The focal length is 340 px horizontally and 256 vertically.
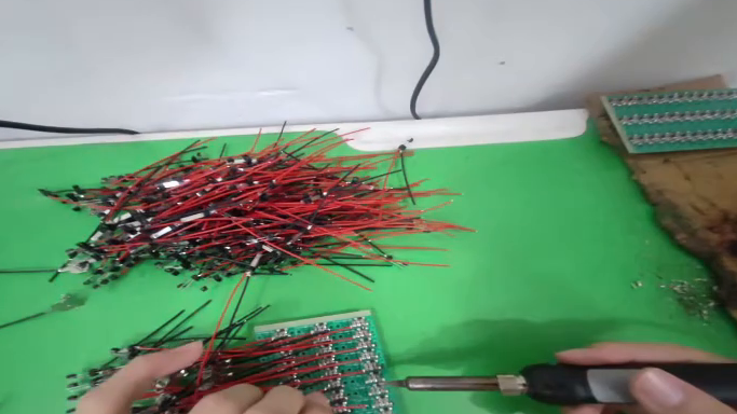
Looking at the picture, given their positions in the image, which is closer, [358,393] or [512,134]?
[358,393]

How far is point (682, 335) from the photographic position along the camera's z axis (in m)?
0.23

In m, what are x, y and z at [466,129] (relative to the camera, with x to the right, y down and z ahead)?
(0.072, -0.076, 0.299)

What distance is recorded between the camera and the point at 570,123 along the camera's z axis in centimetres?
31.8

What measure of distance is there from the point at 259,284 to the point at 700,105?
0.37m

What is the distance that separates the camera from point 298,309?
0.20 metres

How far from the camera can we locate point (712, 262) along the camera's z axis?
0.26 m

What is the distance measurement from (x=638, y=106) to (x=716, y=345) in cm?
22.9

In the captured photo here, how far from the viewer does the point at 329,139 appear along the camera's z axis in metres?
0.28

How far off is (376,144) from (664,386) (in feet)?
0.78

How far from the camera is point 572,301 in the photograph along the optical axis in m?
0.23

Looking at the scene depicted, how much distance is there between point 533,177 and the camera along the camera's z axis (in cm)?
28.2

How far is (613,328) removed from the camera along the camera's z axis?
22.4 centimetres

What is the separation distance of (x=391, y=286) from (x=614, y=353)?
113mm

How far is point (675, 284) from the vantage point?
0.25m

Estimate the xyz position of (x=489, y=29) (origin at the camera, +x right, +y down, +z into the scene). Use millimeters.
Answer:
(77, -154, 277)

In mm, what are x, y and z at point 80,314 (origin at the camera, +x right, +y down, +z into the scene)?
(-174, 85, 174)

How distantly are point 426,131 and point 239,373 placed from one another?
26.0 cm

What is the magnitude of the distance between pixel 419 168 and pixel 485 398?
20.3 cm
